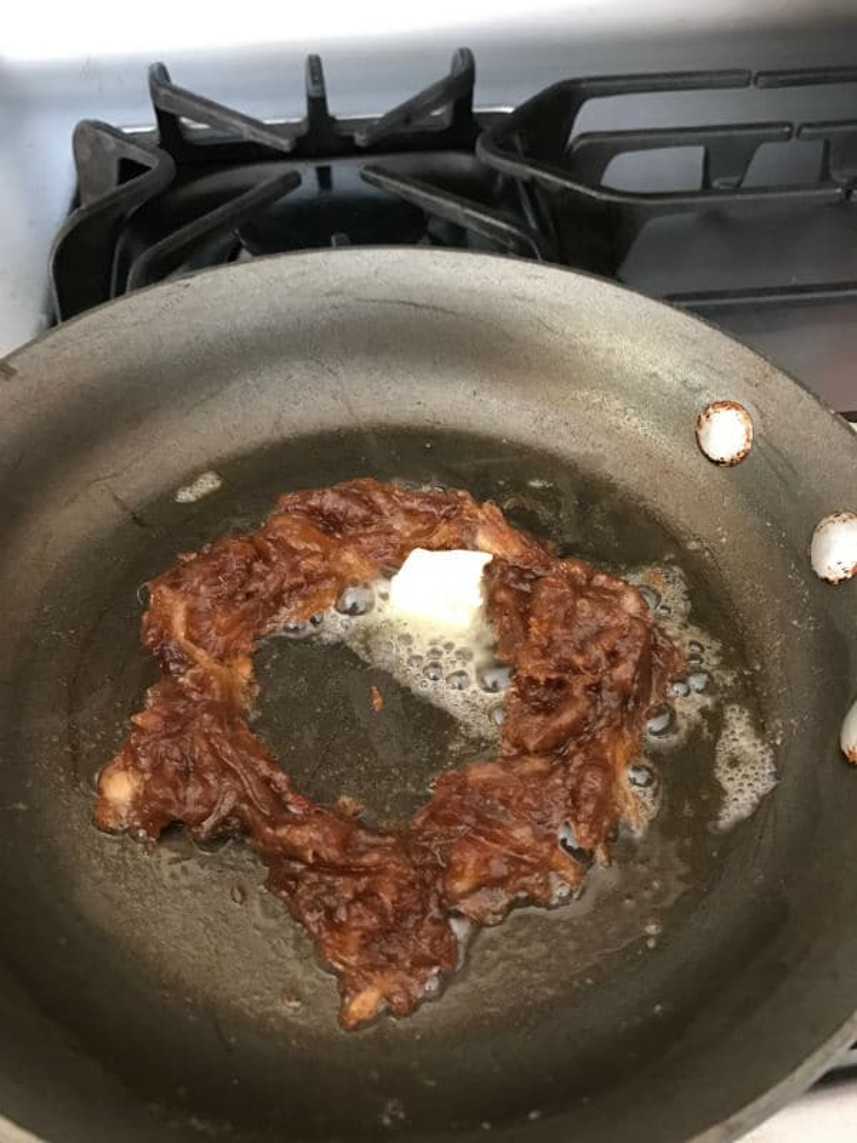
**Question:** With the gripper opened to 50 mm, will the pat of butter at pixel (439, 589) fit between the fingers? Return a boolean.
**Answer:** True

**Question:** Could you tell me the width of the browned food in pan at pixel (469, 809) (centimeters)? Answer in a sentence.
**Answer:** The real width of the browned food in pan at pixel (469, 809) is roughly 14.9 cm.

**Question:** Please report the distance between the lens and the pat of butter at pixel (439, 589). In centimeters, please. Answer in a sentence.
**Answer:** The camera is separated from the pat of butter at pixel (439, 589) by 49.1 cm.

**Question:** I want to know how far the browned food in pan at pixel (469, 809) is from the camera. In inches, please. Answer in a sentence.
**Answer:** Along the camera's viewing axis, the browned food in pan at pixel (469, 809) is 17.7 in out.

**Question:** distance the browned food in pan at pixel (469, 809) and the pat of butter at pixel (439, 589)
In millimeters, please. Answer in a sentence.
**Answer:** Going straight from the browned food in pan at pixel (469, 809) to the pat of butter at pixel (439, 589) covers 73 mm.

